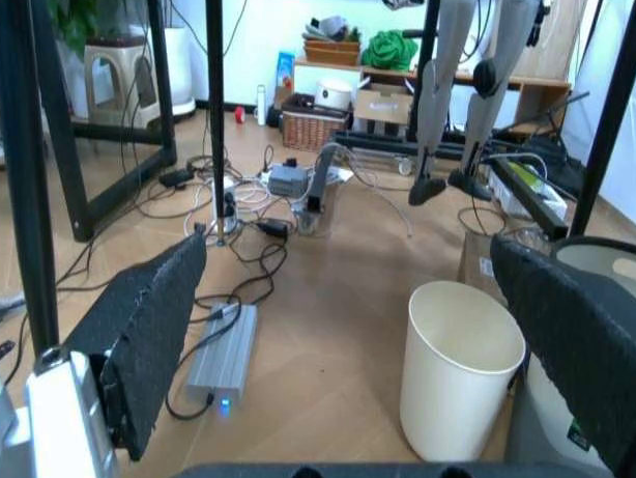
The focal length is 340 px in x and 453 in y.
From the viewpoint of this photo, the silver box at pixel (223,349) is 89.5 centimetres away.
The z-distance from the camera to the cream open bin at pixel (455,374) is 61.6 centimetres.
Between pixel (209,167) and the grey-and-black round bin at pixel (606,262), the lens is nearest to the grey-and-black round bin at pixel (606,262).
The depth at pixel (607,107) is 94.9 centimetres.
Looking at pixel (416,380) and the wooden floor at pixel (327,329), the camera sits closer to pixel (416,380).
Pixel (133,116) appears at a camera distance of 203.8 centimetres.
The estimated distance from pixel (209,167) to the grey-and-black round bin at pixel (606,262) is 177.4 centimetres.
